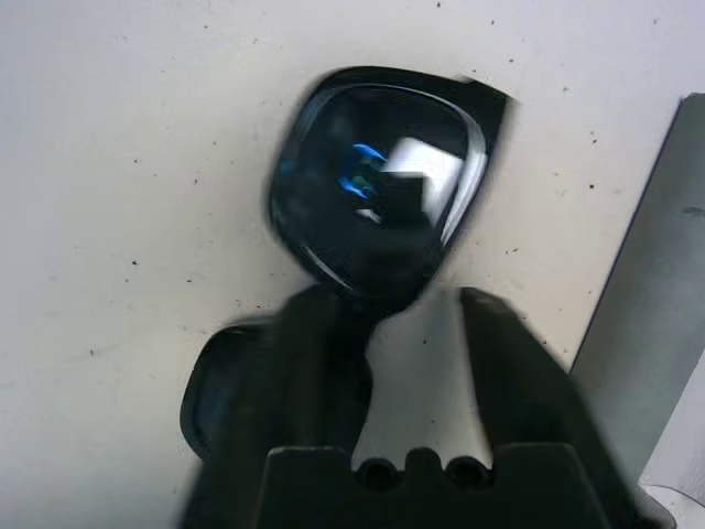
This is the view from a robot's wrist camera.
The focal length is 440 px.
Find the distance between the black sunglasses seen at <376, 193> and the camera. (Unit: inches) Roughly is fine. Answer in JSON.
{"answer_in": 5}
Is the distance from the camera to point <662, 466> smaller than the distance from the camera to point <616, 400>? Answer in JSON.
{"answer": false}
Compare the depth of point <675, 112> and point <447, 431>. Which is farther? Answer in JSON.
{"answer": "point <447, 431>"}
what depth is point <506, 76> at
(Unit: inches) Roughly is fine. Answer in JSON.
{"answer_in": 5}
